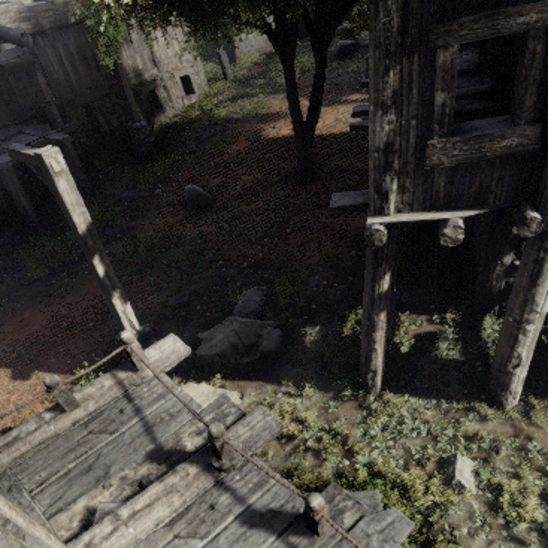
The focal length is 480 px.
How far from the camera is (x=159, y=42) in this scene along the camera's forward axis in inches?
913

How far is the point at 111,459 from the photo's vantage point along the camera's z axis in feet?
20.3

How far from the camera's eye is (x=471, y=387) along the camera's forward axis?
27.4 feet

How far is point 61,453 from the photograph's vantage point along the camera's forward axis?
629 centimetres

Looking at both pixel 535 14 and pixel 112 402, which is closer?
pixel 535 14

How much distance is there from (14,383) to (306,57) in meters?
21.7

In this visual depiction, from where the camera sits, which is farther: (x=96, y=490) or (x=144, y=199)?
(x=144, y=199)

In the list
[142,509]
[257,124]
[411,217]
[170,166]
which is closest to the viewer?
[142,509]

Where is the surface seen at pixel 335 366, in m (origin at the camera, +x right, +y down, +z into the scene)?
(1.25, 1.91, 9.44)

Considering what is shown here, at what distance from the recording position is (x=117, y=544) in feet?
16.1

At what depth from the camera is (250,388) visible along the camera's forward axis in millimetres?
9372

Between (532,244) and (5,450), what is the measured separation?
299 inches

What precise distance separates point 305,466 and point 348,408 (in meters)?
1.42

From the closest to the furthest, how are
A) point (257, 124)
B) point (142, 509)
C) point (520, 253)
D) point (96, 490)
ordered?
point (142, 509)
point (96, 490)
point (520, 253)
point (257, 124)

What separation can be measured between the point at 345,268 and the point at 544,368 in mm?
5237

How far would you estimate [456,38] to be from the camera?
5.63 meters

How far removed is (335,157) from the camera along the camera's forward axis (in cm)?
1754

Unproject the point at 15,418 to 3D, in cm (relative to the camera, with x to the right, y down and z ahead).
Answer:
(-545, 312, 1007)

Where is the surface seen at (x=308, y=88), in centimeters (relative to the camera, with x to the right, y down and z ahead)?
(170, -841, 2404)

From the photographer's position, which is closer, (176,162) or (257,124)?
(176,162)

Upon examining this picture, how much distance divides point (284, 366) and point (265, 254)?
4.43 meters

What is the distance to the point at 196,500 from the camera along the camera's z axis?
5.40 m

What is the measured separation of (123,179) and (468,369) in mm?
15139
